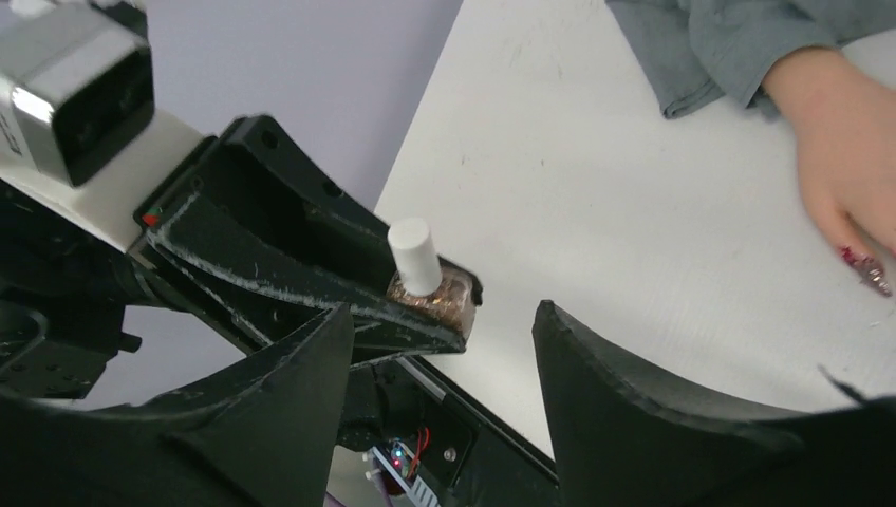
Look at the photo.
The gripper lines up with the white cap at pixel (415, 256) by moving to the left.
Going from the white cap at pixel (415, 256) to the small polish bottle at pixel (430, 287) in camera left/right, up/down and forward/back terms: 0.005 metres to the right, 0.013 metres down and 0.016 metres forward.
